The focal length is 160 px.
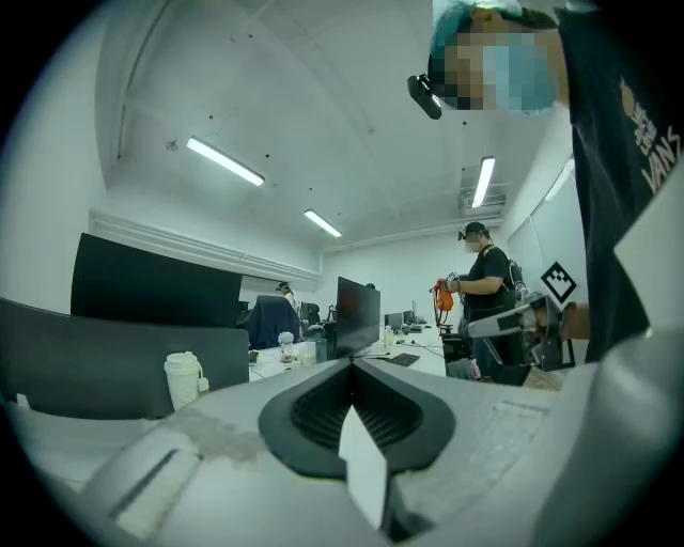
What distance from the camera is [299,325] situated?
4.865ft

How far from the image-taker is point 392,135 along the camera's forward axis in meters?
1.866

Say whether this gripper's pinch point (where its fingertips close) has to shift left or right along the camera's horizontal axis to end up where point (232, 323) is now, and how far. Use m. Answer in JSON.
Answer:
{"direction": "left", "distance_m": 0.482}

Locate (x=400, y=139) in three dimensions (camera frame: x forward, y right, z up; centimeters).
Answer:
(192.4, 81.1, 208.8)

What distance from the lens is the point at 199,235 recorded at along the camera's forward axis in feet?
7.217

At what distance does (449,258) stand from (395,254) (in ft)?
3.951

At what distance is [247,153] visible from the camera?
1.987m

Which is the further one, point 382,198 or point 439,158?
point 382,198

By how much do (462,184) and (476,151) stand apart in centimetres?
82.5

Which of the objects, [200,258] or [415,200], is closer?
[200,258]

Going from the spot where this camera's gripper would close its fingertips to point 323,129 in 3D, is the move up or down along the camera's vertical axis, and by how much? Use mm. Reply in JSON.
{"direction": "up", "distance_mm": 2162}

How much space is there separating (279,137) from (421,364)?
10.241 feet

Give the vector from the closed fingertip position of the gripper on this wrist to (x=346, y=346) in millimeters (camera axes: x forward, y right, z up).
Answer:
(585, -6, -259)

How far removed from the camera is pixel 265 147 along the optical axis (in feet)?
6.481

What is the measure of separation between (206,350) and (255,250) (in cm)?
328.9

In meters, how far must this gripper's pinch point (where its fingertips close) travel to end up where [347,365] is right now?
0.014

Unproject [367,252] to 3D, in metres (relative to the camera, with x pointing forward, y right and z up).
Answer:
(4.102, 0.537, 0.646)

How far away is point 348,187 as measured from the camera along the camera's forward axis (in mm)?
2927

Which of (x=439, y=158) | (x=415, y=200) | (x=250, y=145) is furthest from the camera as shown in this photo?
(x=415, y=200)

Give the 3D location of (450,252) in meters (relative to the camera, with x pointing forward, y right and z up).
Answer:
(3.125, 2.254, 0.544)

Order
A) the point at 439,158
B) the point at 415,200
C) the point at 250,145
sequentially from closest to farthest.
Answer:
1. the point at 250,145
2. the point at 439,158
3. the point at 415,200

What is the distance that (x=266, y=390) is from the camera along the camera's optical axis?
0.202ft

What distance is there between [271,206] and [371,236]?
8.247 feet

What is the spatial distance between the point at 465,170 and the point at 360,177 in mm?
2004

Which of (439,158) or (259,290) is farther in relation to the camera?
(259,290)

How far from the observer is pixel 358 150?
84.34 inches

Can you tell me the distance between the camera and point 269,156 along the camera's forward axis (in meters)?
2.132
